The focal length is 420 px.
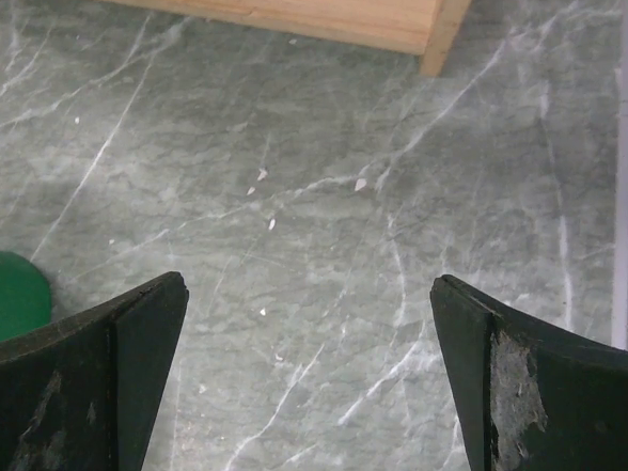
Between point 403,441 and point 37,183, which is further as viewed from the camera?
point 37,183

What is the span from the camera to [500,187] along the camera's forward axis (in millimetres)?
319

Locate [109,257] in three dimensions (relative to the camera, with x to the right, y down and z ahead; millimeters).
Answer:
(-162, 18, 335)

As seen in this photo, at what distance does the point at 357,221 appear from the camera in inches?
12.75

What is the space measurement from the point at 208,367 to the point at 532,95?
1.080 feet

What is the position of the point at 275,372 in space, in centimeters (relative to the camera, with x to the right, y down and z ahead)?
(-2.9, 10.2, 31.5)

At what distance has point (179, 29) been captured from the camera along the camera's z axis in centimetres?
35.5

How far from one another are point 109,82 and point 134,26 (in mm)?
54

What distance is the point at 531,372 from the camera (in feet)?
0.250

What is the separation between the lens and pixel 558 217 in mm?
313

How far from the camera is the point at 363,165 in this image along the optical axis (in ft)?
1.079

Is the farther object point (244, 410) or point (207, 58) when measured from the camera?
point (207, 58)

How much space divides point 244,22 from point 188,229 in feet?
0.518

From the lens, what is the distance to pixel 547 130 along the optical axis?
32.1cm

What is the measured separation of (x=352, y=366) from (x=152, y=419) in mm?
206

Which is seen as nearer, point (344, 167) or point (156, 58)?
point (344, 167)

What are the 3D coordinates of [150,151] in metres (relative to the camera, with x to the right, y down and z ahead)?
(-0.134, -0.069, 0.344)

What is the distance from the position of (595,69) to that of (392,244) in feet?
0.705

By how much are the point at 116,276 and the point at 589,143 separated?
15.09 inches

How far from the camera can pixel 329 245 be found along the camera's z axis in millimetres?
323

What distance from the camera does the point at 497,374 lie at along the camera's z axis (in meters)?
0.092
